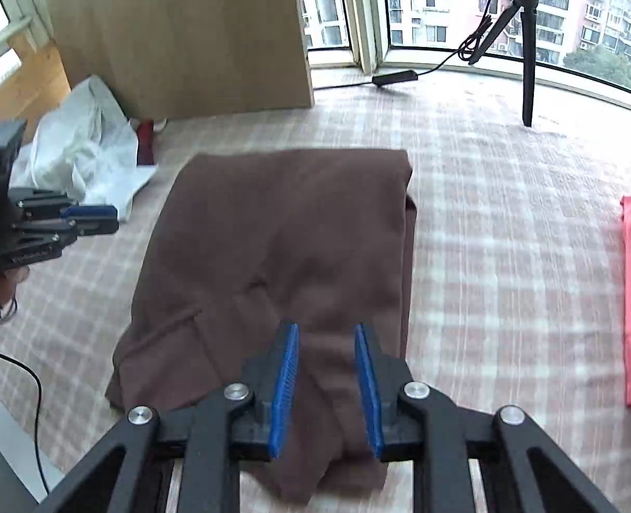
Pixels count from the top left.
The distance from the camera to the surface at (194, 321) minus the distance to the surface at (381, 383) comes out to 176 mm.
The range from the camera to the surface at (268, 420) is 71 mm.
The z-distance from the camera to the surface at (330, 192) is 273 mm.
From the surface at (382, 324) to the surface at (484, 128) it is 300 mm.
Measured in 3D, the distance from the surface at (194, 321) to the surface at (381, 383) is 214 mm.
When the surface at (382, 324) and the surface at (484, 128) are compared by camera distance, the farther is the surface at (484, 128).
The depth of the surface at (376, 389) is 80 mm.
